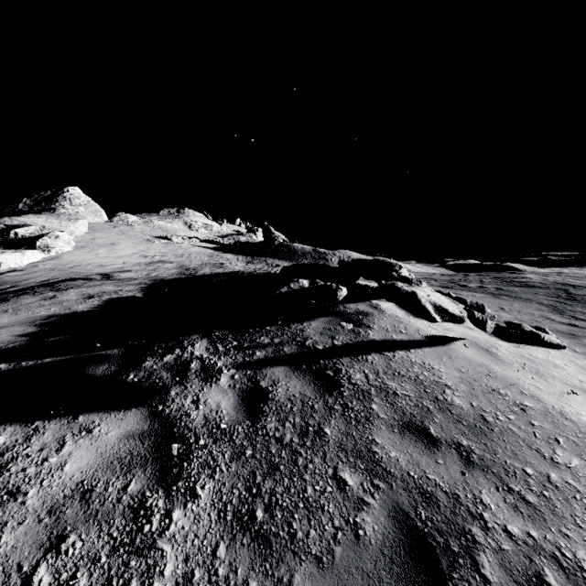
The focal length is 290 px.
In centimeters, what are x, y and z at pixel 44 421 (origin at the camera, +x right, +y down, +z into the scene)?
(-258, 134, 304)

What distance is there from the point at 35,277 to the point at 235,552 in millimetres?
21011

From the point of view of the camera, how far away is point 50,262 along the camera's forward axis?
21.2 metres

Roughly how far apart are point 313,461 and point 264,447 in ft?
1.78

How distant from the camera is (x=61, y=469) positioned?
2611 millimetres

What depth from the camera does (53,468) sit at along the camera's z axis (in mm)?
2607

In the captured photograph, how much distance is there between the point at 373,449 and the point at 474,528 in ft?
3.25

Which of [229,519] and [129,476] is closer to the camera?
[229,519]

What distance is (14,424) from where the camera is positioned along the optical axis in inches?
116

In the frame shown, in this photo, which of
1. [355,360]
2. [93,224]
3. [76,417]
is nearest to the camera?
[76,417]

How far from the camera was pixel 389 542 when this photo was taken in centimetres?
228

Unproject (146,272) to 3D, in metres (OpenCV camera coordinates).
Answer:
(-10.27, -1.44, 20.47)

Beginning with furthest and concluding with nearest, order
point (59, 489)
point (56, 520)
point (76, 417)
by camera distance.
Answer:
point (76, 417)
point (59, 489)
point (56, 520)

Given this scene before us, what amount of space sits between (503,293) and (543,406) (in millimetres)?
11600

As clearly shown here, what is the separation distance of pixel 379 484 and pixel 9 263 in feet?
83.8

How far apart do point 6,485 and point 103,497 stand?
0.78 meters

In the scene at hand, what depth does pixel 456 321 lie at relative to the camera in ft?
14.0

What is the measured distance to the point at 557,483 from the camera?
2719 mm

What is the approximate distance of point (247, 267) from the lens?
96.6 ft

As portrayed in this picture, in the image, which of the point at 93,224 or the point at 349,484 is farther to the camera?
the point at 93,224

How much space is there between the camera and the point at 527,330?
6238mm

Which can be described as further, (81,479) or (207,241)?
(207,241)

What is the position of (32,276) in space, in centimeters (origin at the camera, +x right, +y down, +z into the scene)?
(-1559, -101, 1753)
